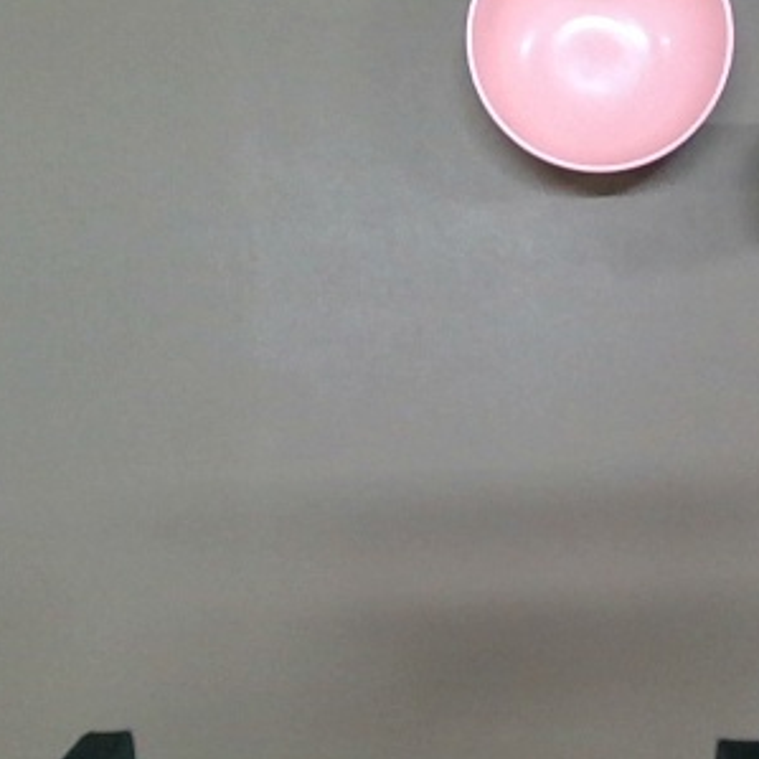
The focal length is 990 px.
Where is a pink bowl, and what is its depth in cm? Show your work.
Pixel: (602, 24)
Edges: (468, 36), (732, 36)
Size in pixels = 732 - 468 = 264 px
Real size ≈ 13.6 cm
Distance = focal length * real size / size in pixels = 990 * 13.6 / 264 = 51.0 cm
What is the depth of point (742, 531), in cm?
56.0
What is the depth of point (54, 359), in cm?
55.9
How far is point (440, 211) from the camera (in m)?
0.551
